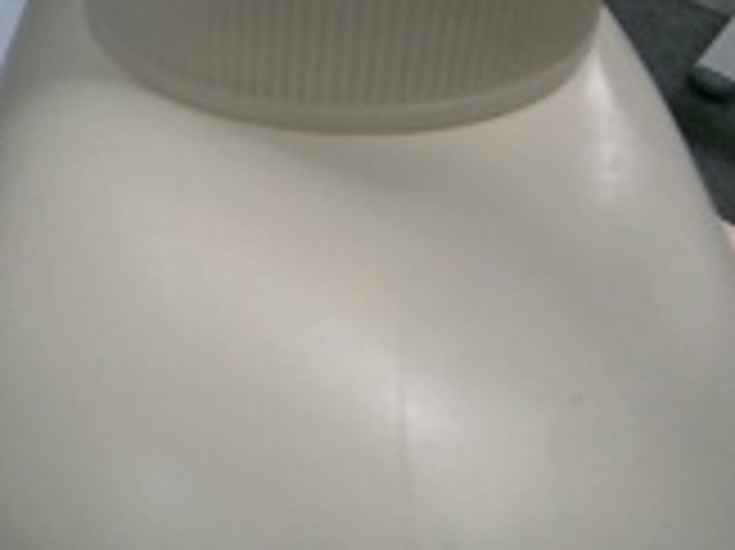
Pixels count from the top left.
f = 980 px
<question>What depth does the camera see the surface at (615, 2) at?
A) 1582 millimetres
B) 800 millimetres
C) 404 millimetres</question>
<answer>A)</answer>
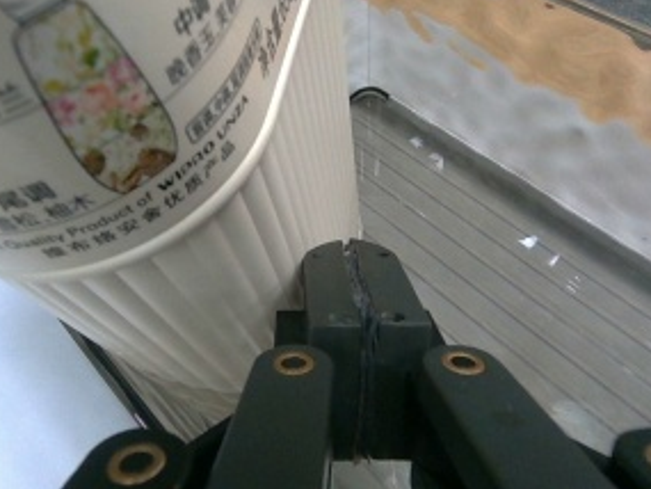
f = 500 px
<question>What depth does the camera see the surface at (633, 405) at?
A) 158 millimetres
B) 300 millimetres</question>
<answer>A)</answer>
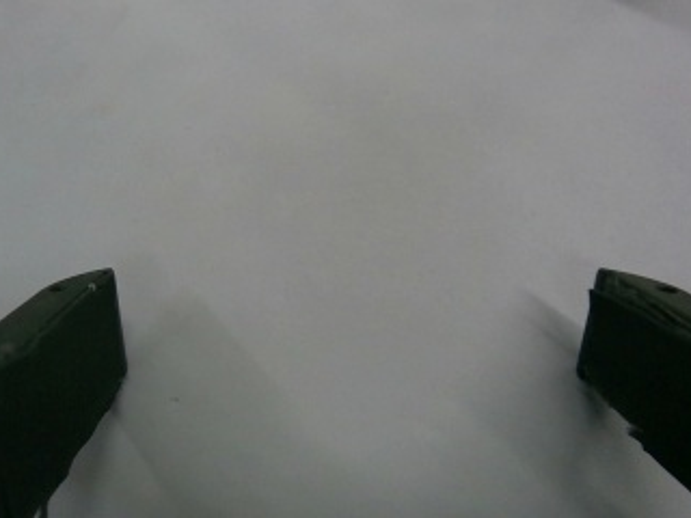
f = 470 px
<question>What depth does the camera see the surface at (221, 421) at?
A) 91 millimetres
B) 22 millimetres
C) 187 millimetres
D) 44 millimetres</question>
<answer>A)</answer>
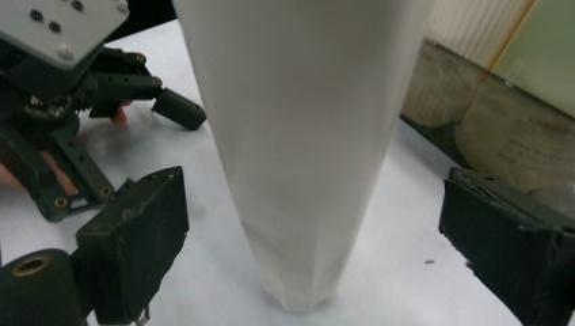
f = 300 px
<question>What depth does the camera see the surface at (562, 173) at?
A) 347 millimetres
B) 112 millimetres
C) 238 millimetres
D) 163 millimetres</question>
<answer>D)</answer>
